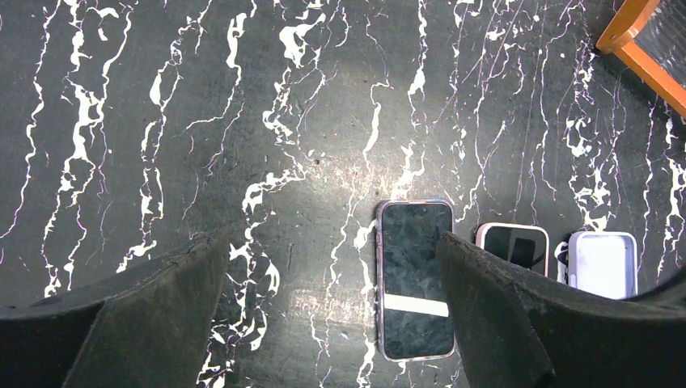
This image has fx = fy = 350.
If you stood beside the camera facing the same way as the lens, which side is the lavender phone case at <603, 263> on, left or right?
Right

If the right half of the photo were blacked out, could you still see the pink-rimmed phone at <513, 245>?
No

